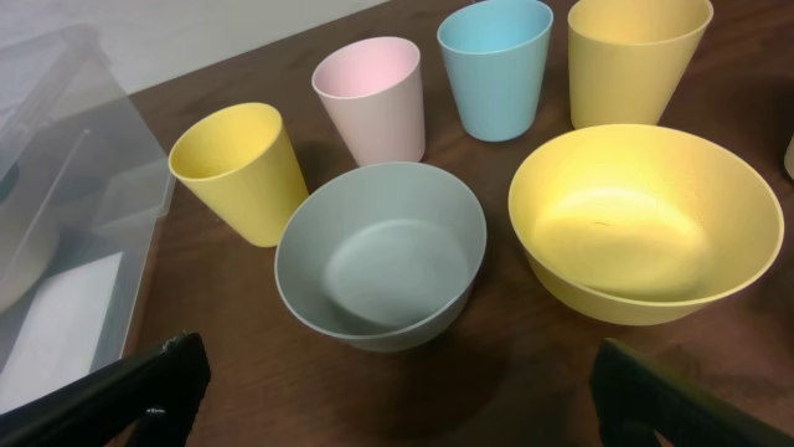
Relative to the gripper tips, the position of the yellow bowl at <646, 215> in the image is higher.
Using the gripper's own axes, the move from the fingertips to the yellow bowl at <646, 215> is 15.3 cm right, 2.6 cm down and 15.2 cm forward.
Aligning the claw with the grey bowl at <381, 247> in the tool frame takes 0.9 cm left and 5.9 cm down.
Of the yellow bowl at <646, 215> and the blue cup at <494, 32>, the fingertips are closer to the yellow bowl.
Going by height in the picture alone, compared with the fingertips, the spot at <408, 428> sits lower.
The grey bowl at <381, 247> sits 18.1 cm from the gripper's fingertips.
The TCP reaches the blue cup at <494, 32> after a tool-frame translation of 7.4 cm right, 7.5 cm up and 26.2 cm forward.
